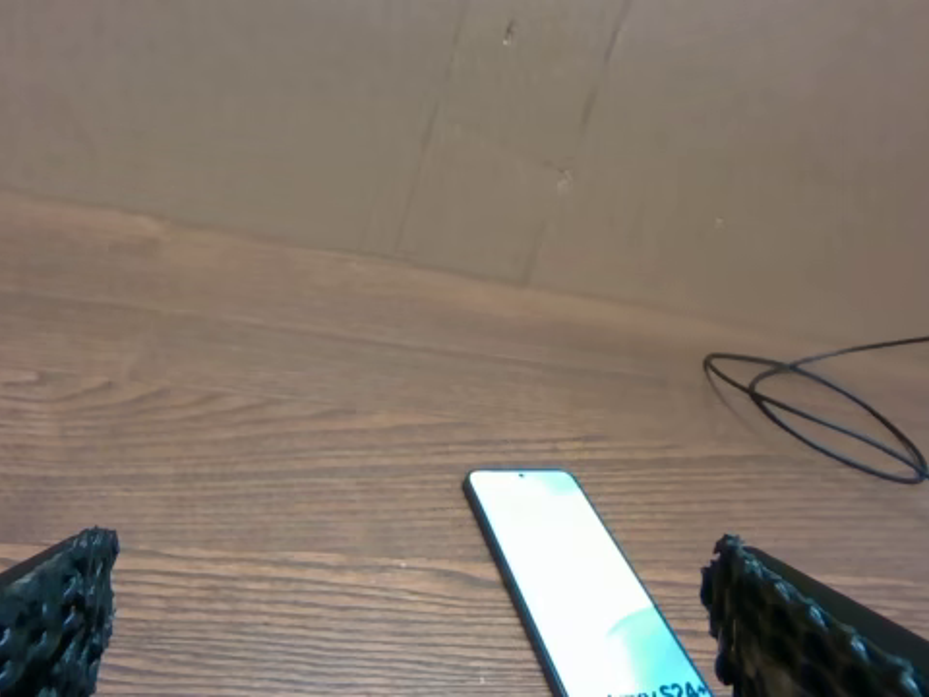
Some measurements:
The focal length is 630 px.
How far apart are the jaw tips and the phone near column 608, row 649 in millimeters? ~237 mm
